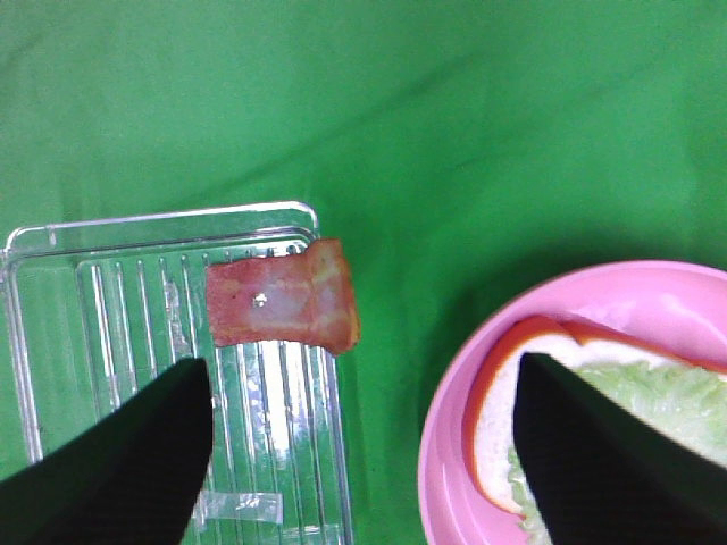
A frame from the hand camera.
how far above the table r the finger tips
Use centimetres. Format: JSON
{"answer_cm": 16.6}
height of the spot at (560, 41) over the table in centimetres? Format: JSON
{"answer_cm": 0.0}
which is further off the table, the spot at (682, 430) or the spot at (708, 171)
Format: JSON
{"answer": "spot at (682, 430)"}
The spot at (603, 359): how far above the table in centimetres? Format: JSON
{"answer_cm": 2.5}
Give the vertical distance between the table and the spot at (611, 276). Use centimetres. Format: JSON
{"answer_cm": 2.5}
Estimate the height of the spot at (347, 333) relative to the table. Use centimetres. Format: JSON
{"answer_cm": 8.0}
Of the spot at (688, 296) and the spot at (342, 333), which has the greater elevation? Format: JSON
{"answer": "spot at (342, 333)"}
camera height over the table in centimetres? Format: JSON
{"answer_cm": 28.4}
